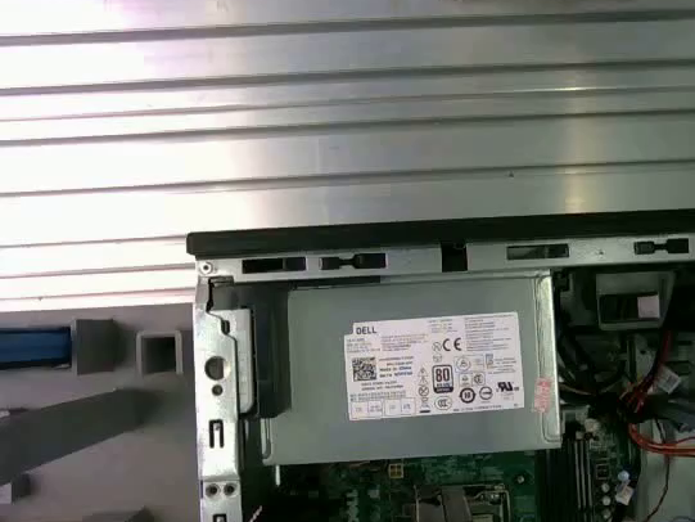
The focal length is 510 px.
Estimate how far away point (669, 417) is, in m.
0.328
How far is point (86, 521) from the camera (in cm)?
34.9
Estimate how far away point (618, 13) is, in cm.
39.2
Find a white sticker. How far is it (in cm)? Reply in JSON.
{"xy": [438, 364], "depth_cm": 22.3}
